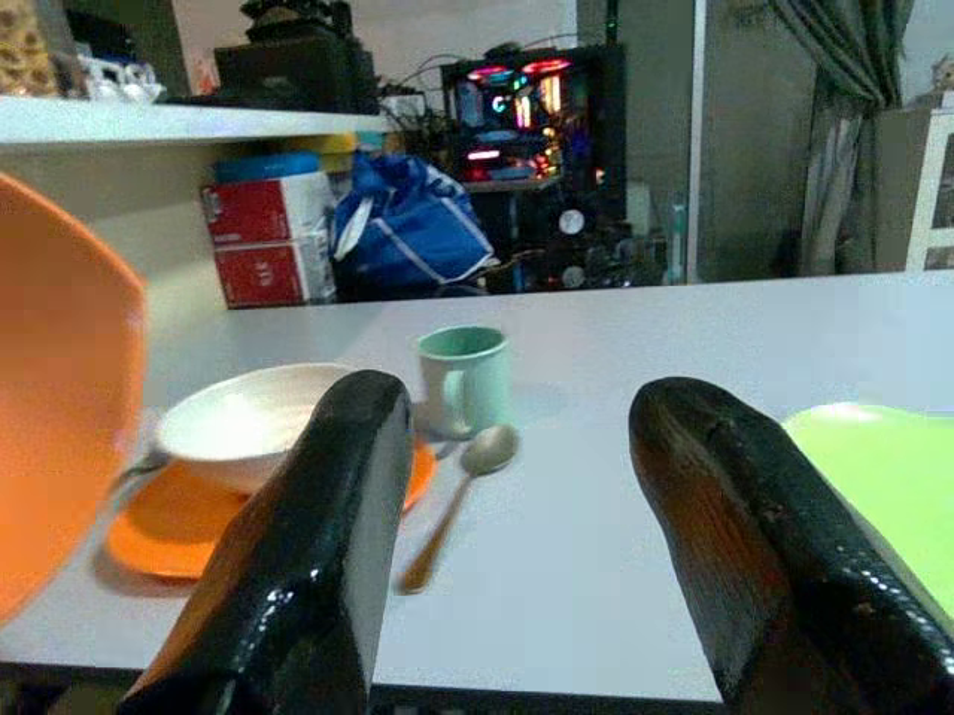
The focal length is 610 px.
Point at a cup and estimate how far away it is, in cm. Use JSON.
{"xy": [465, 361], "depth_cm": 48.8}
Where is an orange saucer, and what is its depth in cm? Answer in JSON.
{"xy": [167, 539], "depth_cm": 41.4}
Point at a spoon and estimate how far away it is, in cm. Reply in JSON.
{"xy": [492, 450], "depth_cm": 48.6}
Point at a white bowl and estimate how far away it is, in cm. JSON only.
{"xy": [236, 428], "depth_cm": 49.1}
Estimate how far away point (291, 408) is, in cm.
51.3
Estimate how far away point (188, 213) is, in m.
0.953
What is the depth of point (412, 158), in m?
1.039
